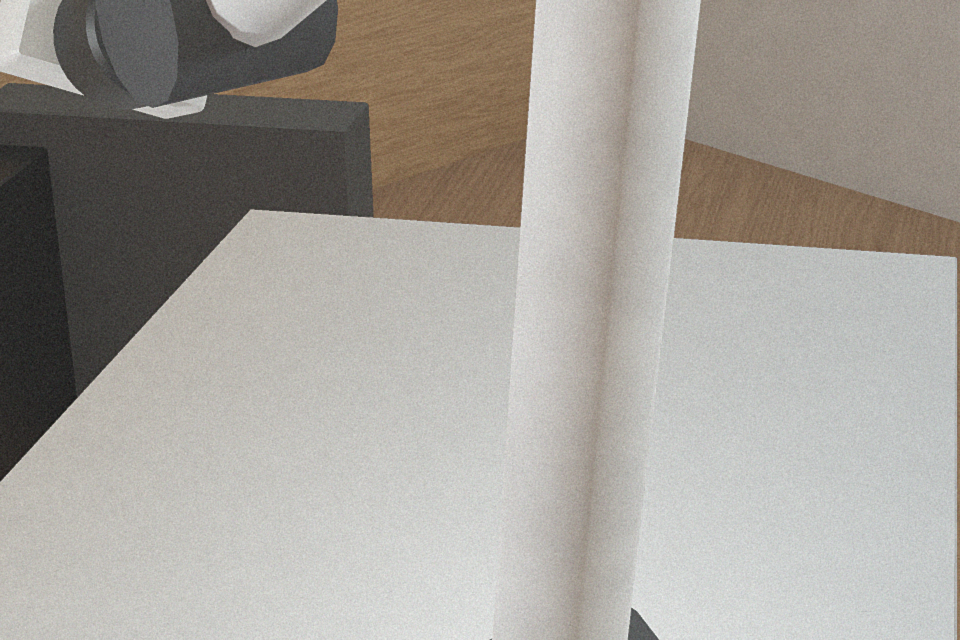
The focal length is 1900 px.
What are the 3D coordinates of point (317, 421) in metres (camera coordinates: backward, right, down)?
(-1.423, -0.122, 0.076)

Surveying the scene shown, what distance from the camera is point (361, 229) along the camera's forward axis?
177.3 centimetres

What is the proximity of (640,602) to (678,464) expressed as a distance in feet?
0.596

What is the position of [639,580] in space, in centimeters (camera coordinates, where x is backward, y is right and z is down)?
(-121.5, 10.2, 16.7)

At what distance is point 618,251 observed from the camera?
636 mm

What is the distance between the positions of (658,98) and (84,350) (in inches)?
99.33

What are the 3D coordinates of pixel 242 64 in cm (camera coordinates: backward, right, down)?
(-76.4, -9.6, -10.3)

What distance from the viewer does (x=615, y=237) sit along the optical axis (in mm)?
633

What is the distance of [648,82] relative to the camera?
0.607 metres

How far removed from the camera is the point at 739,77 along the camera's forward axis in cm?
435.5

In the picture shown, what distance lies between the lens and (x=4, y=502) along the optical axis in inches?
52.00

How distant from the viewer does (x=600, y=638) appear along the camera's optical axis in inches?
28.43

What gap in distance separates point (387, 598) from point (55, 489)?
281mm

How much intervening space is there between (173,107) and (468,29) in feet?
11.349

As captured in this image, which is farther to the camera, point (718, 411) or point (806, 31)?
point (806, 31)

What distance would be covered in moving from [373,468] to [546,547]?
2.179 ft

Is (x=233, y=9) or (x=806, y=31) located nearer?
(x=233, y=9)

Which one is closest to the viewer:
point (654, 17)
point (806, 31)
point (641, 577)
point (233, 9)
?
point (654, 17)

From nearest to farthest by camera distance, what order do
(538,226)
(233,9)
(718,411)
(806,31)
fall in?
(538,226)
(233,9)
(718,411)
(806,31)

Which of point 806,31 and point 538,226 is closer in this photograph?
point 538,226

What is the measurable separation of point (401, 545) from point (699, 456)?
23.9cm

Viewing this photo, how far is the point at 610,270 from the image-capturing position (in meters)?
0.639

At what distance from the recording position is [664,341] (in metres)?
1.539
